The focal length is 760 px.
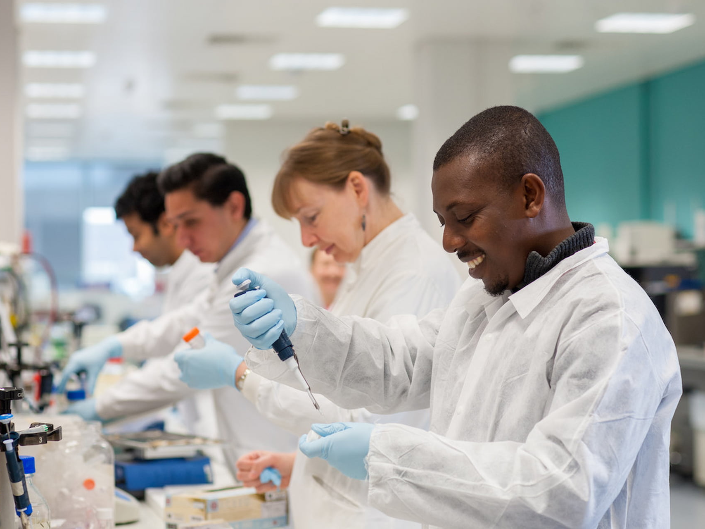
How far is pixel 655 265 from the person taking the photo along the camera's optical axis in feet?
19.9

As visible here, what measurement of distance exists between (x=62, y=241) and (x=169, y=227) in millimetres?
11234

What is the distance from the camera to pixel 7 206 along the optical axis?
11.5 ft

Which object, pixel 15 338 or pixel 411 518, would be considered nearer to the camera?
pixel 411 518

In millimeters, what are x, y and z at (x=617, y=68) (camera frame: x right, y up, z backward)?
(2535, 1873, -7238)

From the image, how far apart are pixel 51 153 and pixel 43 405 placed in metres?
11.1

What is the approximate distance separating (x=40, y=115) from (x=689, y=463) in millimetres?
7913

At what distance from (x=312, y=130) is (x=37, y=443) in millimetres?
1073

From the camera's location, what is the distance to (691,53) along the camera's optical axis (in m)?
6.71

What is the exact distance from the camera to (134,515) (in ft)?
5.82

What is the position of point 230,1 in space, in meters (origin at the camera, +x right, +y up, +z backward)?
(-0.84, 1.80, -5.19)

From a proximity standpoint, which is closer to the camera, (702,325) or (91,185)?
(702,325)

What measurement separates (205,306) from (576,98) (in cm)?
683

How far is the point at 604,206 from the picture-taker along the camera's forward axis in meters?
8.14

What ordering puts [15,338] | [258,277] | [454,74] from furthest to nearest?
[454,74] → [15,338] → [258,277]

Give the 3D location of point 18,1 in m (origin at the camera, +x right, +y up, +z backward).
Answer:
(-2.20, 1.73, -4.99)

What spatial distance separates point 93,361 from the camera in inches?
101

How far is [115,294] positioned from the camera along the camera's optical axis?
9059 millimetres

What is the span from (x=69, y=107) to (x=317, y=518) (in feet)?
26.8

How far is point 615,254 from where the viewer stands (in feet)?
22.8

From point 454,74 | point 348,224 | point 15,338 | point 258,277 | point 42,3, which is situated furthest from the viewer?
point 454,74

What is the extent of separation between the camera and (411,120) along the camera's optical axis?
9.99 m
